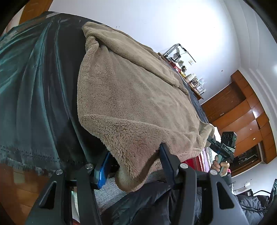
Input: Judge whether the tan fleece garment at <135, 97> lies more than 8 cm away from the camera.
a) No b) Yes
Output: b
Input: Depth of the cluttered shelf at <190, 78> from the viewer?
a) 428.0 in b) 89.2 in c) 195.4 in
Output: b
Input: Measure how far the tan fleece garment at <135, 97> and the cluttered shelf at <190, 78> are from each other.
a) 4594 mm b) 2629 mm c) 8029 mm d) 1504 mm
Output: b
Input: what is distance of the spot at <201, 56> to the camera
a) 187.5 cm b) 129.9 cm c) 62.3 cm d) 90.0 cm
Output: a
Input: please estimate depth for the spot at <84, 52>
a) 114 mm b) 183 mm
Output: b
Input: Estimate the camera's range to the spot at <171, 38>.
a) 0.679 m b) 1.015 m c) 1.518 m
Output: c
